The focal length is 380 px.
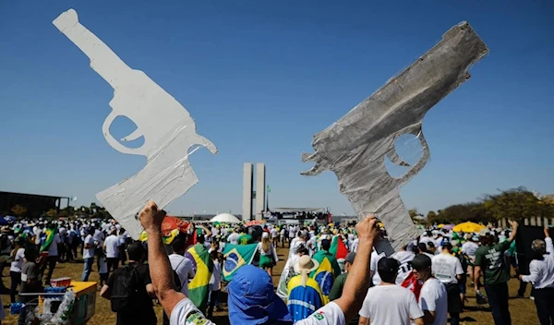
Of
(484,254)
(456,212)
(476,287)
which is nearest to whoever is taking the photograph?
(484,254)

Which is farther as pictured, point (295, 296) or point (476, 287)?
point (476, 287)

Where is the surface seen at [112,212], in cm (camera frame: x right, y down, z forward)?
(-110, 34, 255)

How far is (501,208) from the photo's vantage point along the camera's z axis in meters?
40.2

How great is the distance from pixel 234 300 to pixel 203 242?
848cm

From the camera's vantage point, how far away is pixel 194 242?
10727 mm

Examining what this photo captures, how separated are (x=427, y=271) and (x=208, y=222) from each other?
2822 cm

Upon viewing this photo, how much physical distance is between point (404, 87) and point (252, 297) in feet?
5.42

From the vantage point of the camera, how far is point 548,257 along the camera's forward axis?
6922 mm

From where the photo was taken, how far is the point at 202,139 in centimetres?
265

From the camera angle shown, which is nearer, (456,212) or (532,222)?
(532,222)

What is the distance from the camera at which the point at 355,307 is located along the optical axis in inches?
78.7

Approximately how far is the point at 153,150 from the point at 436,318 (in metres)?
4.00

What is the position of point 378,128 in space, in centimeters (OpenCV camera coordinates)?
(68, -23, 258)

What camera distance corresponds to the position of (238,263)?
8.27 meters

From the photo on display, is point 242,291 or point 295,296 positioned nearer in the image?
point 242,291

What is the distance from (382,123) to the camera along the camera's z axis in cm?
258

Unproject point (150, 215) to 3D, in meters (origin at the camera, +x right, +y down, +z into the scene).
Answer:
(-0.73, 0.31, 2.20)

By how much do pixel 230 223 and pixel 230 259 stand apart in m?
23.4

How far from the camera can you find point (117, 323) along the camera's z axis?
4551 millimetres

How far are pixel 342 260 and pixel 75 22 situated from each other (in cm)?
792

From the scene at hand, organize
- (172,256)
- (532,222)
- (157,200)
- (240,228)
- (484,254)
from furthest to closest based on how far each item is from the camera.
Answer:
(532,222) > (240,228) > (484,254) > (172,256) > (157,200)

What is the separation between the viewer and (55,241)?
12750 mm
